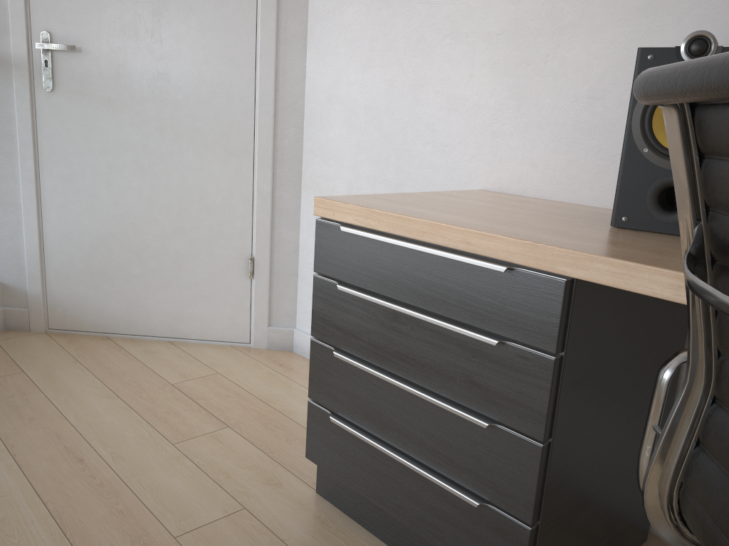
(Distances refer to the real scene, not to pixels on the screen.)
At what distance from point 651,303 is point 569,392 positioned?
29 centimetres

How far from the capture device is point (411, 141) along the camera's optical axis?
196 centimetres

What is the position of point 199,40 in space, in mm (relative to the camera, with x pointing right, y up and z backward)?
(-596, 841, -2284)

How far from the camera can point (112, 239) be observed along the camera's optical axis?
2472 mm

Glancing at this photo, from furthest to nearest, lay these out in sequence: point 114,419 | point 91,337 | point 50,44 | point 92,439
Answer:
point 91,337
point 50,44
point 114,419
point 92,439

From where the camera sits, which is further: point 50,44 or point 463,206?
point 50,44

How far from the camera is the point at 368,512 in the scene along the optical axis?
56.9 inches

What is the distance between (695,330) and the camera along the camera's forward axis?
73cm

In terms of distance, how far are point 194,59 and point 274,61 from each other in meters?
0.29

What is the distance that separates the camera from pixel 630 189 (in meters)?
1.18

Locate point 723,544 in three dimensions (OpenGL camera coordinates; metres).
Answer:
(0.38, -0.29, -0.68)

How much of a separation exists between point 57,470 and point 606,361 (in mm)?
1357

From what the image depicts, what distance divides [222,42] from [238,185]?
1.69ft

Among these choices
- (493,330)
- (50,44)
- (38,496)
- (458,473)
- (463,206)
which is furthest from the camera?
(50,44)

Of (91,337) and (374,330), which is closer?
(374,330)

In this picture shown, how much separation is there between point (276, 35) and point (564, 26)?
111 cm

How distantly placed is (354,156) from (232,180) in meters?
0.53

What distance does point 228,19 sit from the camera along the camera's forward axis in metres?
2.26

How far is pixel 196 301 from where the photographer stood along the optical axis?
252cm

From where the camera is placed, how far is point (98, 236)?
2.47 m

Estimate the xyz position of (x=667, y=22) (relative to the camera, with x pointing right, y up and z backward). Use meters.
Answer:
(0.66, 0.54, -1.37)

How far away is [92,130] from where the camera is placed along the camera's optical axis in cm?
238
